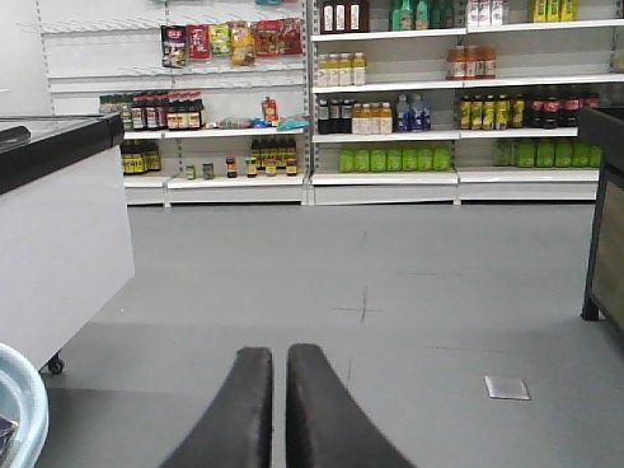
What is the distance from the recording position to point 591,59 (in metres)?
3.898

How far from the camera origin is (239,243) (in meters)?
3.268

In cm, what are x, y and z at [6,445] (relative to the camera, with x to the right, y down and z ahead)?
(-16.2, 11.3, 32.7)

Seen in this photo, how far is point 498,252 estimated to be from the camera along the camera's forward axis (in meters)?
3.033

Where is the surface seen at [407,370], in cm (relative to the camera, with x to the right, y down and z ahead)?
(29.9, 43.3, 201.0)

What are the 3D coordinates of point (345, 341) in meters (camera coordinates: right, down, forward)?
(0.114, 0.376, 2.204)

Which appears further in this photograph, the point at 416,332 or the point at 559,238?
the point at 559,238

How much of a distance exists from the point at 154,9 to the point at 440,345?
2989mm

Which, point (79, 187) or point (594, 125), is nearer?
point (79, 187)

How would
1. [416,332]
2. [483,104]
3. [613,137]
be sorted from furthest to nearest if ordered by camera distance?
[483,104]
[416,332]
[613,137]

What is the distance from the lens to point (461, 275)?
276.7 centimetres

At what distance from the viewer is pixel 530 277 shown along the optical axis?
8.907 ft

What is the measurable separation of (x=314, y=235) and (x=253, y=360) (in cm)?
323.3

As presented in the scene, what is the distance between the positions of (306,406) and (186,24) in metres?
4.258

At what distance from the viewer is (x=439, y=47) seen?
12.881ft

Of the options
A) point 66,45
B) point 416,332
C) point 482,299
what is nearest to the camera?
point 416,332

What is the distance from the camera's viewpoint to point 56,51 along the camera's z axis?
163.98 inches

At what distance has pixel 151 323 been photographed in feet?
7.762

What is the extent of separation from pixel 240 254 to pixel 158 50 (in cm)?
179.0

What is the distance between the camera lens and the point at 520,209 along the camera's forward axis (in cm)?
371.0

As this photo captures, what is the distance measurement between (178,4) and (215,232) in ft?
5.215

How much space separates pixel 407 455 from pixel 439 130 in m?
2.709

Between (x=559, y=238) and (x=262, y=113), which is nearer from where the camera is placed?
(x=559, y=238)
